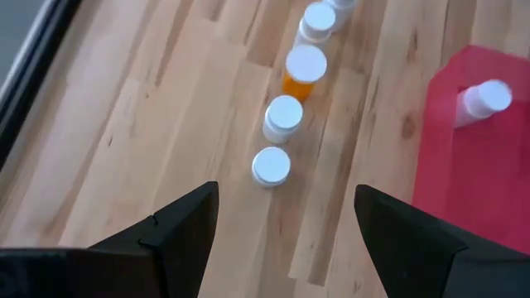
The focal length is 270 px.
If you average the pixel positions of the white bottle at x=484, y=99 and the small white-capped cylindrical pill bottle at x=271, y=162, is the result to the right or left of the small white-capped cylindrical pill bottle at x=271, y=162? right
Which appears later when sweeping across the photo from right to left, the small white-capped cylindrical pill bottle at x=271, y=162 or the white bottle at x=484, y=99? the small white-capped cylindrical pill bottle
